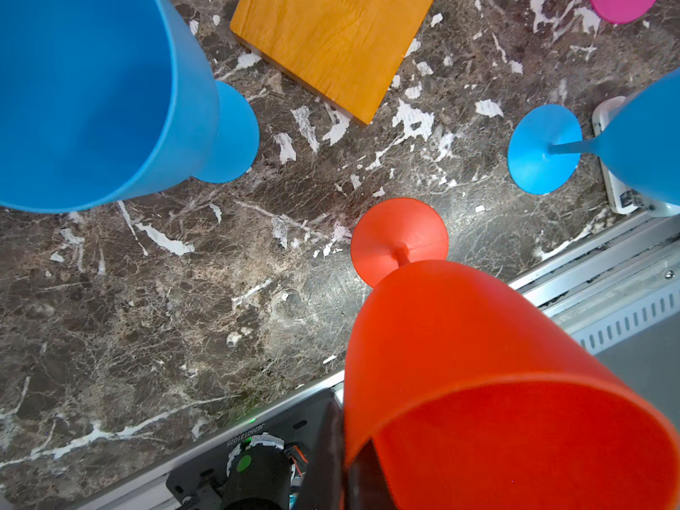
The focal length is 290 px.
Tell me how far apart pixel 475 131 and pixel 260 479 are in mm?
358

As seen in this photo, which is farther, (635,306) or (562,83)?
(635,306)

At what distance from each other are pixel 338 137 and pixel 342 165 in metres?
0.023

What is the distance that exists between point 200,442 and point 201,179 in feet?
0.838

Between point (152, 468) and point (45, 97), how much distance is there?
34.0cm

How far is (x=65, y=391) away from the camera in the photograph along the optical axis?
0.277 m

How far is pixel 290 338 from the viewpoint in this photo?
0.288 meters

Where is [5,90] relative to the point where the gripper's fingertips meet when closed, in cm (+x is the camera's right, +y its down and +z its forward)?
(-12.5, -10.9, 1.3)

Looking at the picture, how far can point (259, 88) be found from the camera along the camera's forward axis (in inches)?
9.17

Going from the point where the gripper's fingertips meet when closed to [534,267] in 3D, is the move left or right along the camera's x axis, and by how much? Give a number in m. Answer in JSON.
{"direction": "right", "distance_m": 0.204}

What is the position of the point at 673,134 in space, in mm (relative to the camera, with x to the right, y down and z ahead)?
(178, -60, 152)

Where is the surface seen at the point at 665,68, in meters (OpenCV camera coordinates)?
(0.301, -0.161, 0.263)

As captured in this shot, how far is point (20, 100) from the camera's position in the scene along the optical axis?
0.365 ft

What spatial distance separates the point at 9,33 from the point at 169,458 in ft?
1.147

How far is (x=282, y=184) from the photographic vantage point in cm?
25.2

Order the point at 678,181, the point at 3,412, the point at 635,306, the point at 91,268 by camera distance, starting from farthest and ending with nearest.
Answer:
the point at 635,306
the point at 3,412
the point at 91,268
the point at 678,181

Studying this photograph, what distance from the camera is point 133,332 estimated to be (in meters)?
0.270

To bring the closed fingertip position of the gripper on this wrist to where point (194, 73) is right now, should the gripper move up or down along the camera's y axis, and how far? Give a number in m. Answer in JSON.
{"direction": "up", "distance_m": 0.110}

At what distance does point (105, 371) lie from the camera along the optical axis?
27.6 centimetres

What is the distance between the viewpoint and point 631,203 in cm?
28.3

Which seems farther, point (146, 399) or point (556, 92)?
point (146, 399)

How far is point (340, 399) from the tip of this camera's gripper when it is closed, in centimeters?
23.3

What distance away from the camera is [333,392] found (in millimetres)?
307

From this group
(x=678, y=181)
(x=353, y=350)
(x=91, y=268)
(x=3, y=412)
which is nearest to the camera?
(x=353, y=350)

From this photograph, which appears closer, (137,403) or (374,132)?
(374,132)

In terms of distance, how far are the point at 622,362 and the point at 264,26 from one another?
0.492m

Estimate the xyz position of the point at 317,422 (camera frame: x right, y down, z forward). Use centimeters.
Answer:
(-2.4, 16.7, 30.6)
